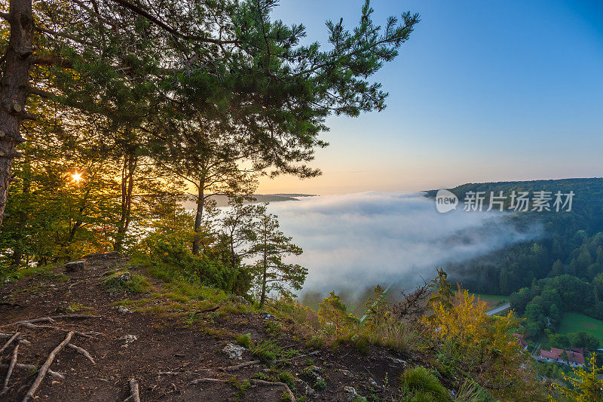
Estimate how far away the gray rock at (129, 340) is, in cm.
430.1
